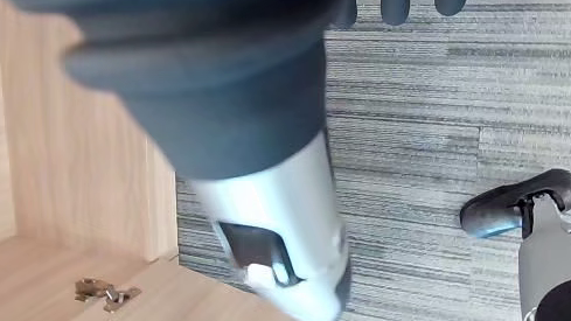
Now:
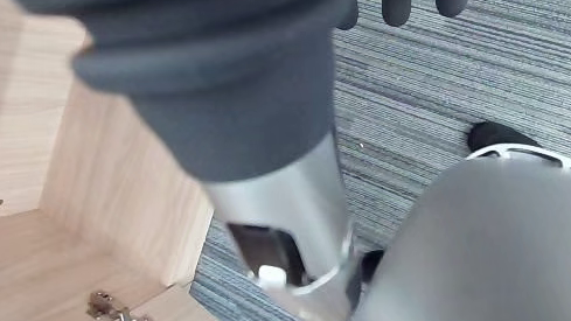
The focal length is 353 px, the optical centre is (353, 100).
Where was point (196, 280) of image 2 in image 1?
[182, 252]
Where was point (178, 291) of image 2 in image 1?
[163, 264]
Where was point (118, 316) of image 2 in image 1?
[105, 294]
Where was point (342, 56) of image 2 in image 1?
hidden
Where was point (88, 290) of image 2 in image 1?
[73, 282]
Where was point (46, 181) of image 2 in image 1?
[14, 207]
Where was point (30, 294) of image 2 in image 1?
[18, 298]
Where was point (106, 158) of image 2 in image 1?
[59, 167]
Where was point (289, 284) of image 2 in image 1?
on the gripper
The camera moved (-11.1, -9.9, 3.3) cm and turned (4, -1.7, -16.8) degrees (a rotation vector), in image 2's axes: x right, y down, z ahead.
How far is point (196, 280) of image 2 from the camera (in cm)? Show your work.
In image 1: (182, 252)
Lens distortion: small
Without the rotation = (182, 252) rotated by (-4, 1.7, 16.8) degrees = (150, 223)
Disparity in y = 223 - 280 = -57 px
Pixels from centre = 223 - 100 = 123 px
Depth = (focal length * move down - pixels from centre * move ahead) / disparity = (353 * (-9.9) - 123 * 3.3) / (-57) = (-3494.7 - 405.9) / (-57) = -3900.6 / (-57) = 68.4 cm
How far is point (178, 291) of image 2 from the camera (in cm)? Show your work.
In image 1: (163, 264)
Lens distortion: small
Without the rotation = (163, 264) rotated by (-4, 1.7, 16.8) degrees = (128, 229)
Disparity in y = 229 - 291 = -62 px
Pixels from centre = 229 - 100 = 129 px
Depth = (focal length * move down - pixels from centre * move ahead) / disparity = (353 * (-9.9) - 129 * 3.3) / (-62) = (-3494.7 - 425.7) / (-62) = -3920.4 / (-62) = 63.2 cm
